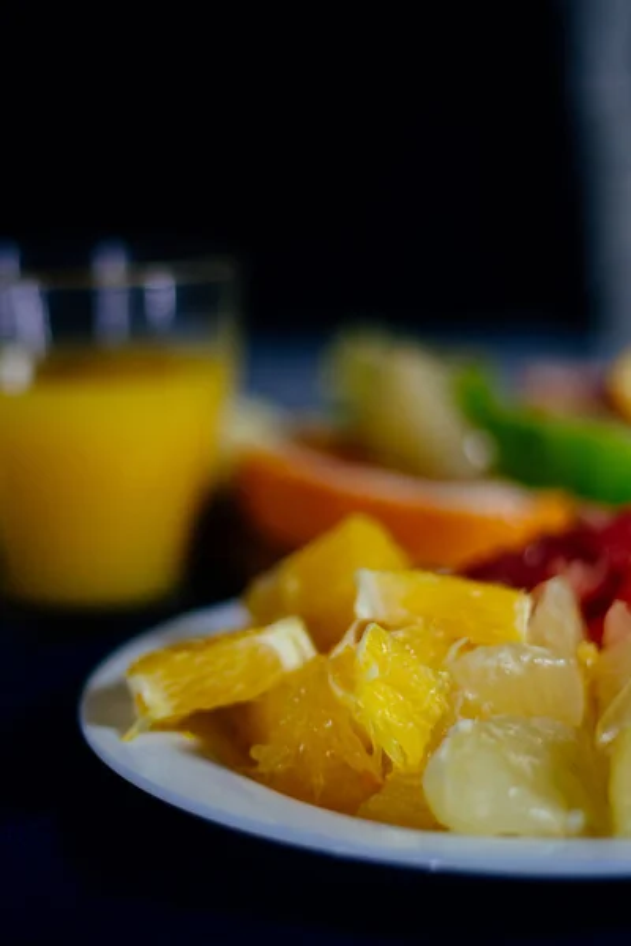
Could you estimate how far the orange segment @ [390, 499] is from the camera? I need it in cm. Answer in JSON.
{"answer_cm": 62.4}
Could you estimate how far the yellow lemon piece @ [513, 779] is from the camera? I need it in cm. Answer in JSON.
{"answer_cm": 40.0}
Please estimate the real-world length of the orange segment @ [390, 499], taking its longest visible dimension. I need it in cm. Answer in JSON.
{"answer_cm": 10.0}
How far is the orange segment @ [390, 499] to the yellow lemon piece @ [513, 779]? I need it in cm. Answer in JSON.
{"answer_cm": 23.0}
